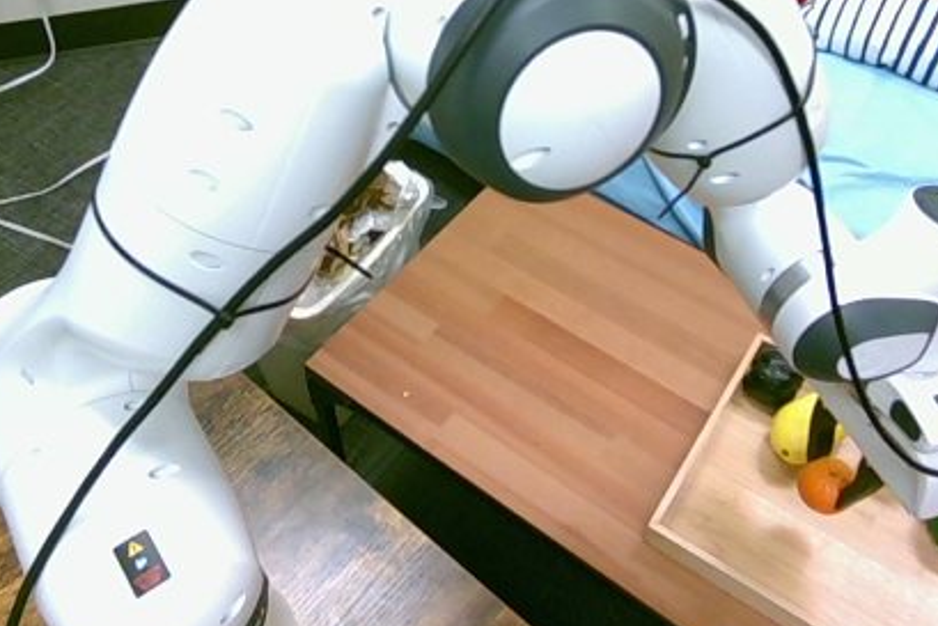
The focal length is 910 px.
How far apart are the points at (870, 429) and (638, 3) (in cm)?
55.7
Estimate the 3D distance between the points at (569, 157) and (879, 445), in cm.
54.2
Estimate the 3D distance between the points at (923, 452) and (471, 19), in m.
0.557
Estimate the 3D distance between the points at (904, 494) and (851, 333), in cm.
20.7
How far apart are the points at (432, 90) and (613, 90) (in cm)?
7.3
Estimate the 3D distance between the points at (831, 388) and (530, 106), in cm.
59.2
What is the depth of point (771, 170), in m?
0.494
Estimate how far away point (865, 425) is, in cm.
77.5
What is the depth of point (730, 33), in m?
0.438
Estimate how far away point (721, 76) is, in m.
0.450
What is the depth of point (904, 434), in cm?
71.2
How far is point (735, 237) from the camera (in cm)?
70.6
